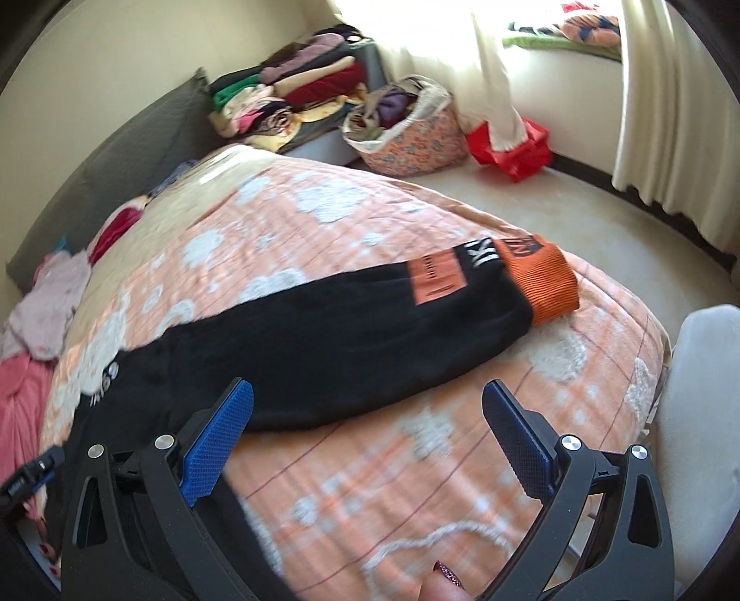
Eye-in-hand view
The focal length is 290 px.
Q: distance between the surface at 575,285 and the orange cuff at 544,282?
Answer:
26 mm
Let me know the depth of the fabric basket at 411,129.
Answer:
1102 mm
Please tell me the depth of the orange cuff at 544,282 as seen from the camera.
Answer:
170 mm
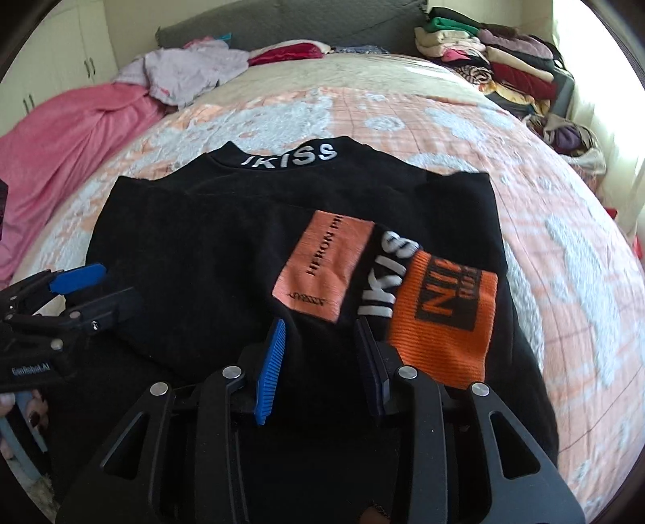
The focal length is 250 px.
Q: distance between the orange cuff at 444,319 and the surface at 434,331?
Answer:
8 mm
Let me know the depth of the surface at 434,331.
Answer:
101 mm
Please tell me the depth of the surface at 310,322 as seen from the camera.
Answer:
120 mm
